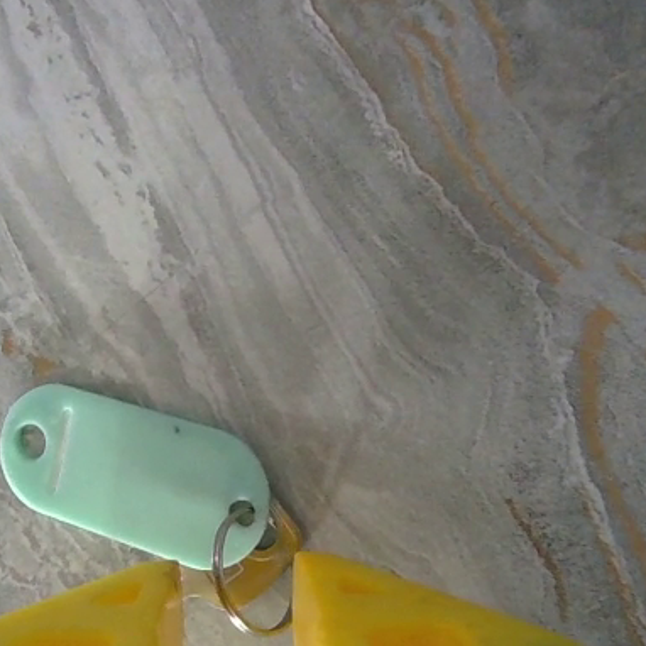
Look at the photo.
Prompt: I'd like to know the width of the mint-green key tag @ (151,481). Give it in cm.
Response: 2.2 cm

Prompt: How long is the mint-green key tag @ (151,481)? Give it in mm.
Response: 48 mm

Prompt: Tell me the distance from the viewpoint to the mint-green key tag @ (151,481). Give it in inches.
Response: 4.2 in

